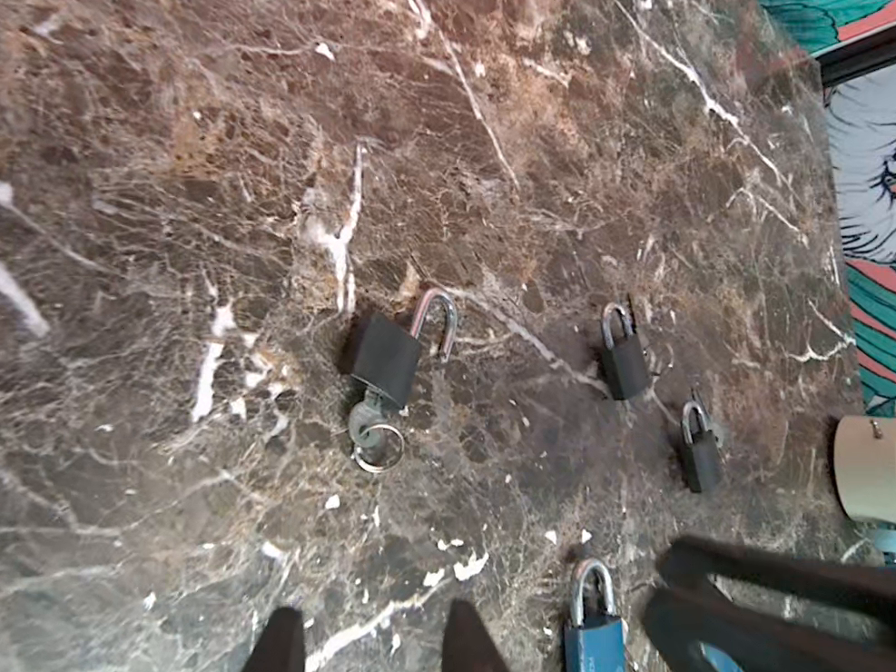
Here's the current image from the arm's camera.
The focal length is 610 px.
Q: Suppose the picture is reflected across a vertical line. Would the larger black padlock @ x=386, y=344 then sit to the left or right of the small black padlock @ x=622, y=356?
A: right
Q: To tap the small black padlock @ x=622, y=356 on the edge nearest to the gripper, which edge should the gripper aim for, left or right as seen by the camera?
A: left
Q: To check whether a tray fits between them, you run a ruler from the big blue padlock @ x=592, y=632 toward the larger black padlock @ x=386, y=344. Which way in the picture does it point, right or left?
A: left
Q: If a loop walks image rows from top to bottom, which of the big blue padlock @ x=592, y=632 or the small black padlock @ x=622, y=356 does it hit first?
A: the small black padlock
